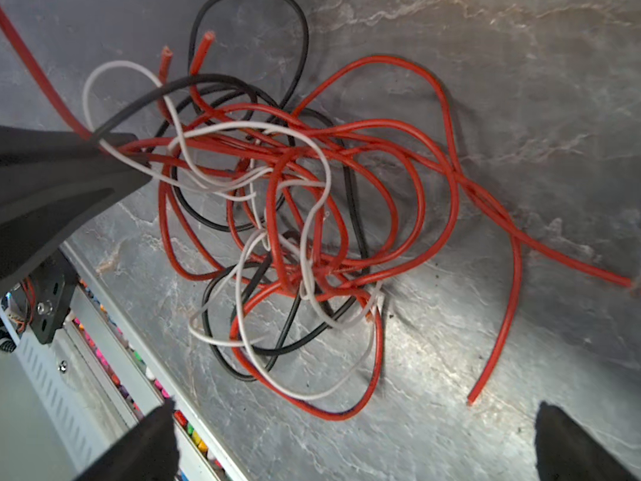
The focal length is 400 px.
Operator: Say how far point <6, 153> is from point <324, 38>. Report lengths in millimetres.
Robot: 150 millimetres or so.
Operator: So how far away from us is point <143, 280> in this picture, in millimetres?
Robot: It's about 308 millimetres away.
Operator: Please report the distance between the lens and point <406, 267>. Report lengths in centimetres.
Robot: The depth is 17.6 centimetres.
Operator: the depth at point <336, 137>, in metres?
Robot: Approximately 0.197 metres.
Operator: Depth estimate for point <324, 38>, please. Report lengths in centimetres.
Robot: 21.0 centimetres from the camera.
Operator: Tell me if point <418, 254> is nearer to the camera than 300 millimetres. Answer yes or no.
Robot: yes
